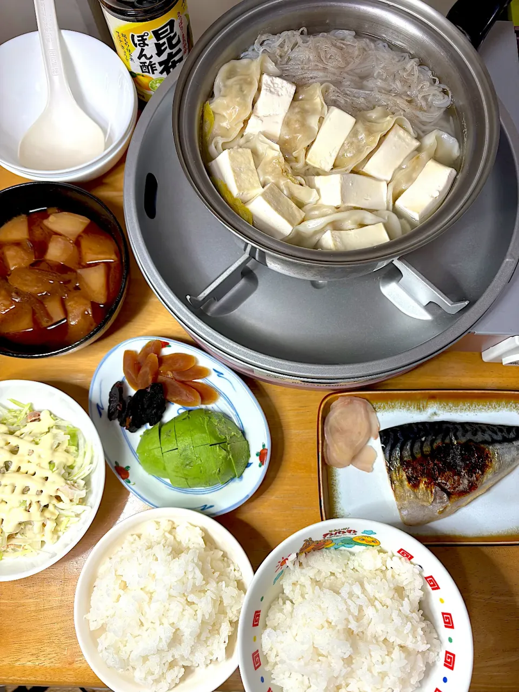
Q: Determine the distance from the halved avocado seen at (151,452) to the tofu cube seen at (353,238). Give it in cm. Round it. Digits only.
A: 27
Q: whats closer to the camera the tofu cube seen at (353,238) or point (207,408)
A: tofu cube seen at (353,238)
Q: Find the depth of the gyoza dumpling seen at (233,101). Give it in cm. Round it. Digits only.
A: 63
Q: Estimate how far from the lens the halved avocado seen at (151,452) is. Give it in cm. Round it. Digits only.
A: 71
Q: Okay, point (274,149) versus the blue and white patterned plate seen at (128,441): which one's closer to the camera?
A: point (274,149)
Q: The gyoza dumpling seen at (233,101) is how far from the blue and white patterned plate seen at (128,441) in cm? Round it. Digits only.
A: 32
